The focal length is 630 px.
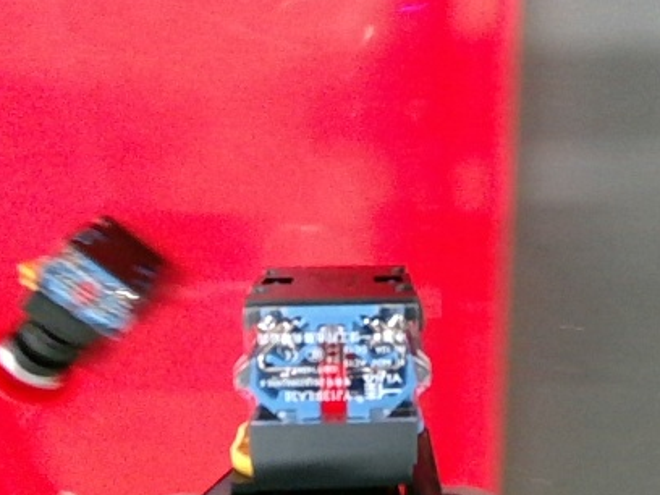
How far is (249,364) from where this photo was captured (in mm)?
133

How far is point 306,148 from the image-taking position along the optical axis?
23.2cm

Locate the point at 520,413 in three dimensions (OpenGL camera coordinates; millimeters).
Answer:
(84, -73, -271)

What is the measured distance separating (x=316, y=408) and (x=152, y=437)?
200 mm

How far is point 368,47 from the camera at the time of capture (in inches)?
8.39

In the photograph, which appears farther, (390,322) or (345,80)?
(345,80)

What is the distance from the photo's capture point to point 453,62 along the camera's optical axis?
20.4 cm

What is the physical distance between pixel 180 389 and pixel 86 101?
0.130 meters

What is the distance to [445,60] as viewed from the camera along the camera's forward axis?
0.678 ft

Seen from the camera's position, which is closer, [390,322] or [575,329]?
[390,322]

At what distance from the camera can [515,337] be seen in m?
0.255

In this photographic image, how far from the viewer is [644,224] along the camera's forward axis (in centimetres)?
22.7

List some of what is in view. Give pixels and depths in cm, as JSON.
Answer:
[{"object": "red-capped button", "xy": [330, 384], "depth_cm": 12.8}]

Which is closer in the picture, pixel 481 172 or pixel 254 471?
pixel 254 471

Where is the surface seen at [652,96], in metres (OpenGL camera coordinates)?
(0.111, 0.052, -0.208)

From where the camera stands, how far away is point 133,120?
0.777ft

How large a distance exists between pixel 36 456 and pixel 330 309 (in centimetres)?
25.4

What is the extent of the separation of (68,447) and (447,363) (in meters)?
0.190
